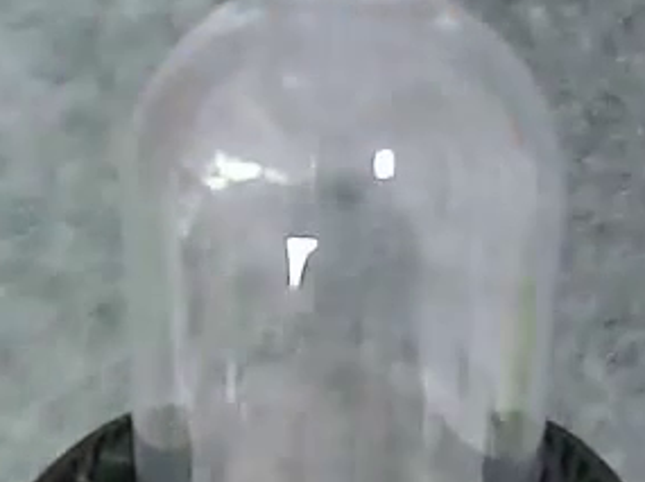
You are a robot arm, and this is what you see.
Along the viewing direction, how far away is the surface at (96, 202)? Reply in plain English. The z-distance from the camera to the surface at (96, 202) is 177 mm.
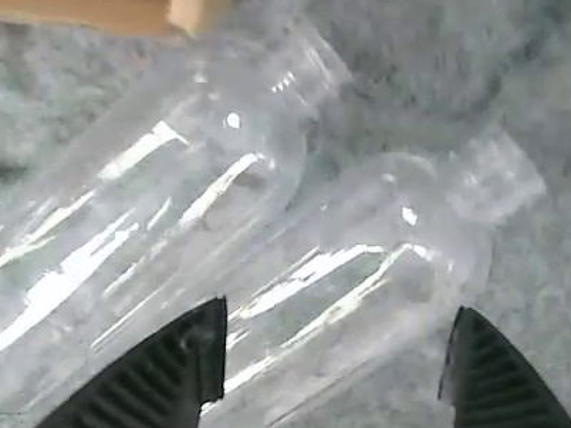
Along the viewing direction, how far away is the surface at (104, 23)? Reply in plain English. The z-distance from the camera to the surface at (104, 23) is 111 mm.
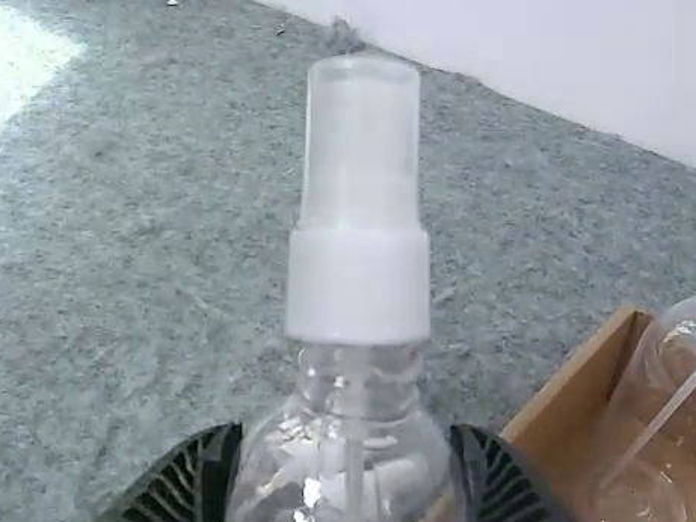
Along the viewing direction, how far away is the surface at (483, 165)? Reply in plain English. The z-distance from the camera to the surface at (483, 165) is 427 mm.
